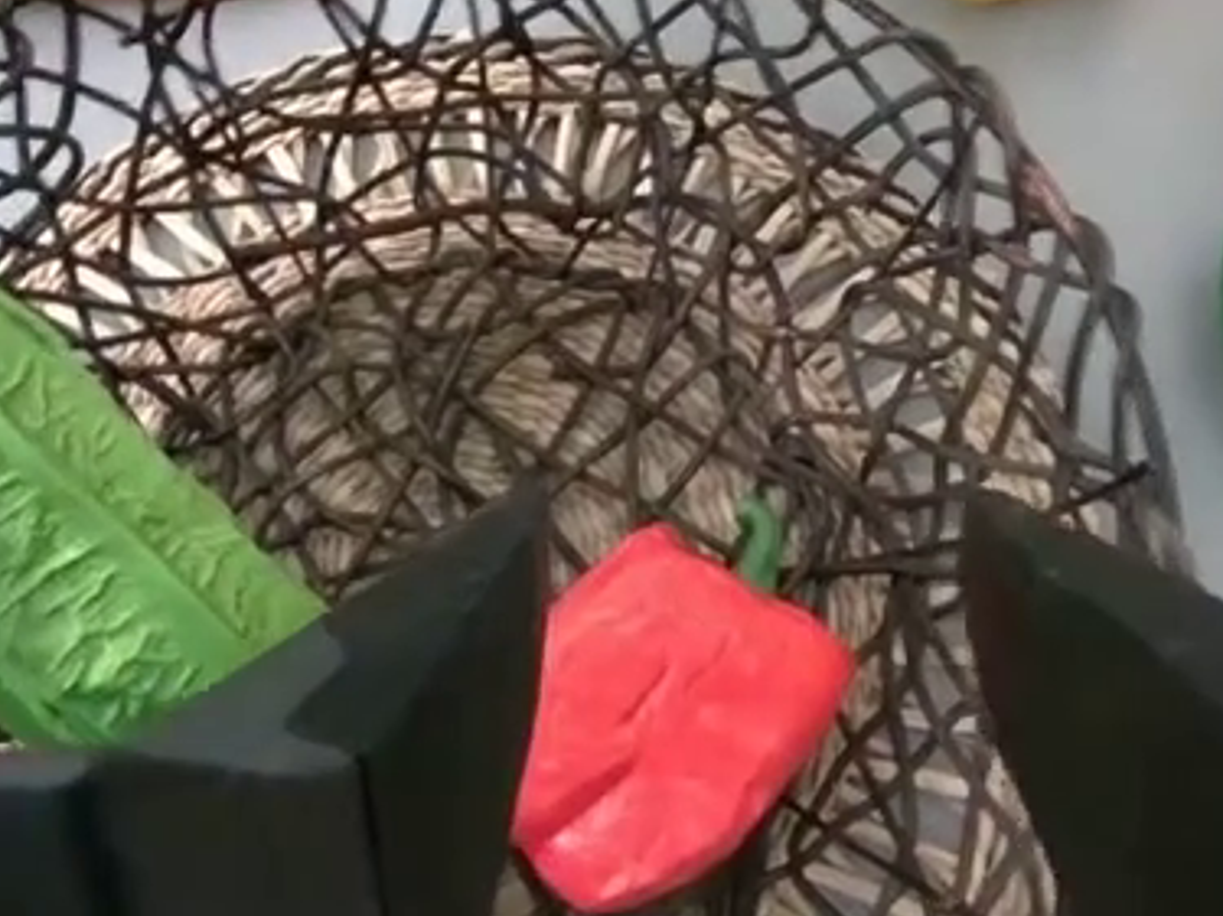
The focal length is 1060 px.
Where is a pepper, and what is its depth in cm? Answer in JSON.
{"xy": [670, 712], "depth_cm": 22.0}
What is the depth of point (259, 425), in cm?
31.9
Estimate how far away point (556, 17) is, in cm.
38.3
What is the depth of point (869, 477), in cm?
30.2
